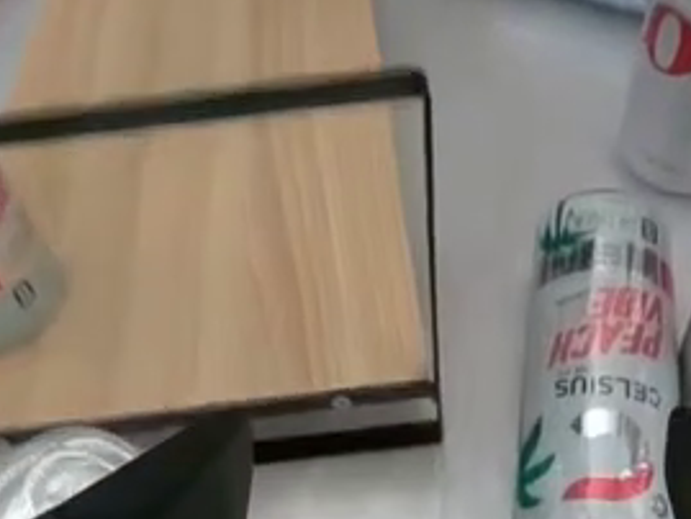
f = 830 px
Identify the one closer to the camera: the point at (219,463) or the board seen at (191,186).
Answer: The closer one is the point at (219,463).
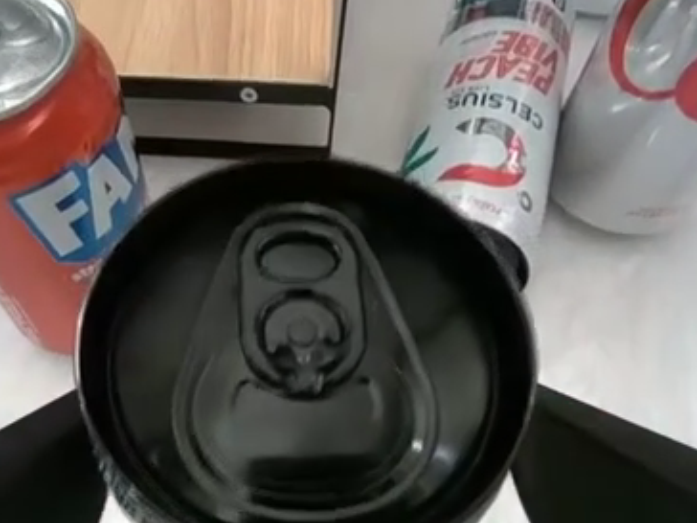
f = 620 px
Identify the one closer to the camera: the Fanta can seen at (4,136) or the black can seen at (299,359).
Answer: The closer one is the black can.
